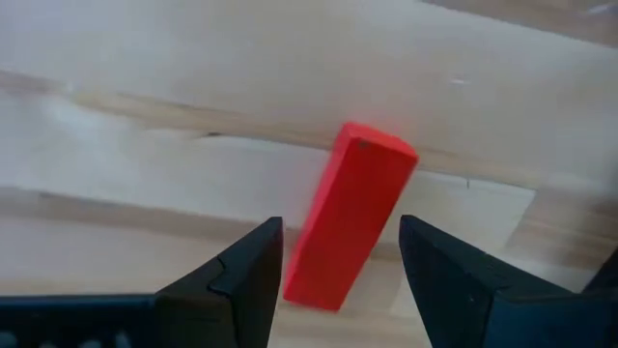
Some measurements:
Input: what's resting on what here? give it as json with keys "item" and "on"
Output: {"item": "red block", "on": "pale wooden surface"}
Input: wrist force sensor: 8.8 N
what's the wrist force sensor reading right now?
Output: the wrist force sensor reads 8.8 N.
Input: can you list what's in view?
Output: there's a red block, a pale wooden surface and two dark gripper fingers.
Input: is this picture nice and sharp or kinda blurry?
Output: it's kinda blurry, with soft edges and not much fine detail.
